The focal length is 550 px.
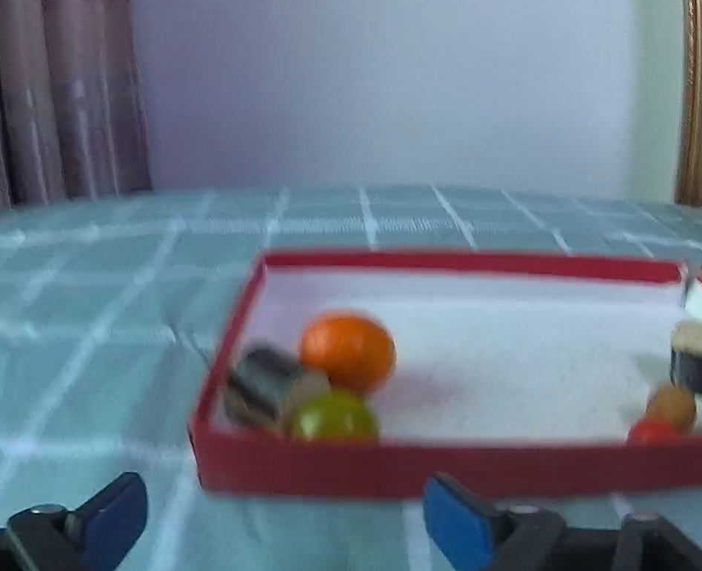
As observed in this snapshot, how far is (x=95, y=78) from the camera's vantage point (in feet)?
3.653

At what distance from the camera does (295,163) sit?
121.4 centimetres

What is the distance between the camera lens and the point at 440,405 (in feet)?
0.829

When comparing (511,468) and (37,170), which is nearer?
(511,468)

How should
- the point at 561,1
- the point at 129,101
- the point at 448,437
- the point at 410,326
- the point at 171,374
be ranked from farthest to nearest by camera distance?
the point at 129,101
the point at 561,1
the point at 410,326
the point at 171,374
the point at 448,437

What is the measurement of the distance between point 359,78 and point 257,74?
0.749 ft

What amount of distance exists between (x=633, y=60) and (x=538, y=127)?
260 mm

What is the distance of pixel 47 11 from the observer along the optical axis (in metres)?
0.940

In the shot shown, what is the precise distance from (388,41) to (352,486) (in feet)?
3.470

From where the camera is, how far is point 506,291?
35.4 cm

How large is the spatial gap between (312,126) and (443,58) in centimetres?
31.9

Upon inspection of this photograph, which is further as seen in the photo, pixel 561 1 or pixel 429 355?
pixel 561 1

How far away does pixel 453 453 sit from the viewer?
0.594 ft

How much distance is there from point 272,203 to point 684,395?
18.17 inches

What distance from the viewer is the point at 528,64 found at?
1022 mm

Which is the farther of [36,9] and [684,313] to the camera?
[36,9]

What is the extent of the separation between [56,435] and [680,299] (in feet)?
1.333

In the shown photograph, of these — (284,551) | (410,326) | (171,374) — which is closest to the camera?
(284,551)

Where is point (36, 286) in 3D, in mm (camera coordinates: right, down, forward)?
(-245, -4, 383)

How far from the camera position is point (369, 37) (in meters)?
1.076

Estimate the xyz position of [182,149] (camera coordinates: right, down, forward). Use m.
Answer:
(-0.396, -0.335, 1.258)

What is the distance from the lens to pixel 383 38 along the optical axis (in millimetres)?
1070

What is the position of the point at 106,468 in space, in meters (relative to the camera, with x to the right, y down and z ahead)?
(-0.102, 0.075, 0.205)
